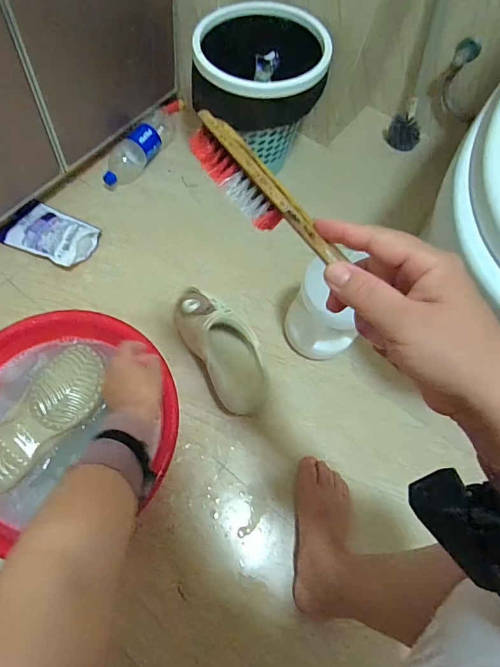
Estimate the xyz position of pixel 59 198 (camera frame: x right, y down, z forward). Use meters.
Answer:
(-0.440, -0.310, 0.873)

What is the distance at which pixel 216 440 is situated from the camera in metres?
0.737

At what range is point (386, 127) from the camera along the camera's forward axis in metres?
1.038

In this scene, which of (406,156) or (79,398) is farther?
(406,156)

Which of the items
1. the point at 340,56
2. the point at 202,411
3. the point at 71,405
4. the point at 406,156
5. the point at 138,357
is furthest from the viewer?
the point at 406,156

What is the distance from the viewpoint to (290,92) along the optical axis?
0.762m

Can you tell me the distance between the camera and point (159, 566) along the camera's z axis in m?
0.648

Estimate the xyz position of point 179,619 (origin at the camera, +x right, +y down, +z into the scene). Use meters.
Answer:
(-0.112, 0.440, 0.626)

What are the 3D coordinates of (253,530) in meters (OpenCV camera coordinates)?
(0.001, 0.330, 0.692)

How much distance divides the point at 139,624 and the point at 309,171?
1044 mm

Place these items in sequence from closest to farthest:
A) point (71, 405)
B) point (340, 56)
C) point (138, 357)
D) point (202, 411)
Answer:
1. point (138, 357)
2. point (71, 405)
3. point (202, 411)
4. point (340, 56)

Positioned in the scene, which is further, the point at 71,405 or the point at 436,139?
the point at 436,139

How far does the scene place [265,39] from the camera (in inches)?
33.18

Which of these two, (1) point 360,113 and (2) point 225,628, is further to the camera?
(1) point 360,113

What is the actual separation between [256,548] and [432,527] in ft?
1.607

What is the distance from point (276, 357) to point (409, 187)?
66.5 centimetres

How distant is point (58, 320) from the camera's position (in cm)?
63.9

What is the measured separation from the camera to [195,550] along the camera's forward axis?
0.670 meters

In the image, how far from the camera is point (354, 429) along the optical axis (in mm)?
787

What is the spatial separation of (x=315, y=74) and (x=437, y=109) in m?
0.423

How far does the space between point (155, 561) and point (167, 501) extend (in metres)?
0.090

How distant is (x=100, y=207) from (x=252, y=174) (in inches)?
30.18

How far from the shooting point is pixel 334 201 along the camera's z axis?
112.0 centimetres
